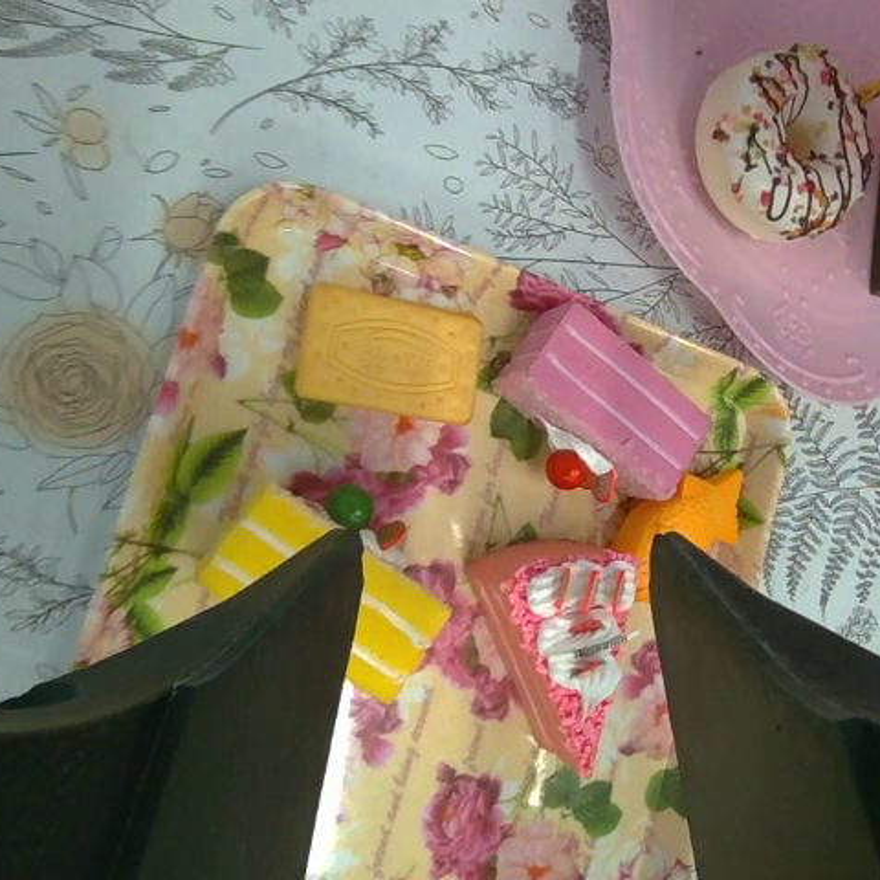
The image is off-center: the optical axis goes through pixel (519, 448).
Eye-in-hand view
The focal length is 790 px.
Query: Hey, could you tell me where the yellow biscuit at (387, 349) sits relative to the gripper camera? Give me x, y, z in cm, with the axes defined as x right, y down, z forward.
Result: (-4.0, -3.0, 24.2)
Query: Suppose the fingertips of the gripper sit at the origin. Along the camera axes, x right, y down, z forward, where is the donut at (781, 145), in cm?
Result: (9.3, -12.3, 12.2)
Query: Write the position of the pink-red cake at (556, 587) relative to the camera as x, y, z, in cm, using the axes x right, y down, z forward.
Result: (1.1, 4.1, 23.1)
